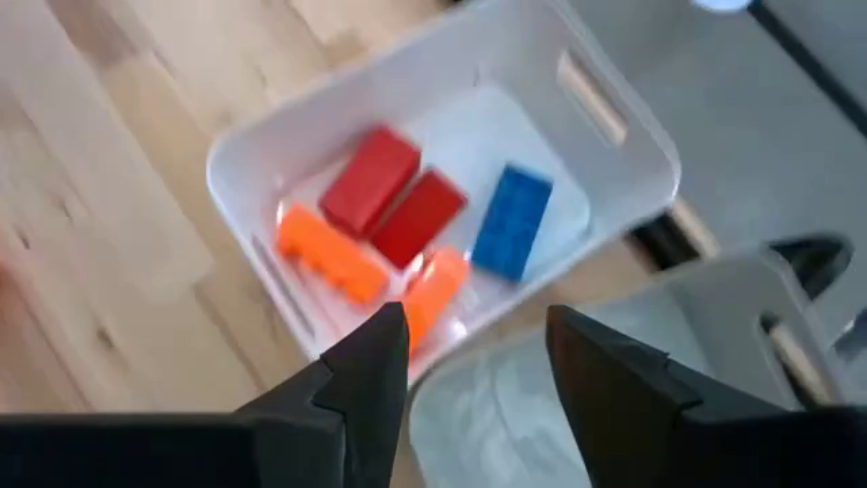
Would a 16 mm slot accommodate the red block near (x=377, y=174) widthwise? Return JSON. -> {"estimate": false}
Does the orange block near (x=312, y=241) stretch wider than 11 mm? Return JSON. -> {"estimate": true}
So how long's the orange block near (x=312, y=241)? In millimeters, please. Return JSON. -> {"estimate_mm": 64}
How long is the red block near (x=377, y=174) physically? In millimeters, please. Return JSON. -> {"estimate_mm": 61}
